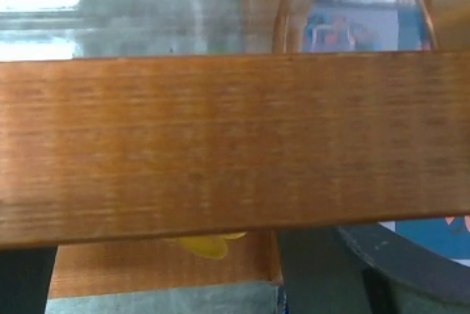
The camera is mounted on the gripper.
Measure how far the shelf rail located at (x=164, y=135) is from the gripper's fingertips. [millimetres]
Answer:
96
